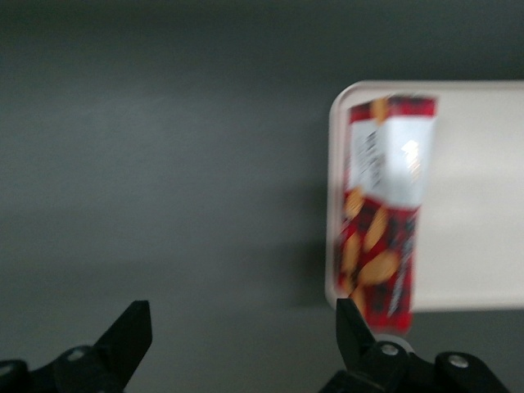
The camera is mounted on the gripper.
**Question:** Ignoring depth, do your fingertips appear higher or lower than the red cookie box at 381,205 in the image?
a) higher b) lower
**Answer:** b)

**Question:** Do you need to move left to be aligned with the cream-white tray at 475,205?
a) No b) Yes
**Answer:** a)

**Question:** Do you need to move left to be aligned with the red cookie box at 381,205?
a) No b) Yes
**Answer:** a)

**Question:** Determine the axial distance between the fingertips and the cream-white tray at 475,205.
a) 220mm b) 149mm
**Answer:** a)

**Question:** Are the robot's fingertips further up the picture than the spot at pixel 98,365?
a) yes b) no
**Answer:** a)

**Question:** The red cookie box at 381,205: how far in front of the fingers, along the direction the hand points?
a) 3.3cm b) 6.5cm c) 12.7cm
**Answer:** c)

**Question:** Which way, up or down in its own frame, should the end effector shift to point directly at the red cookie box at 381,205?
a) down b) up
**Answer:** b)

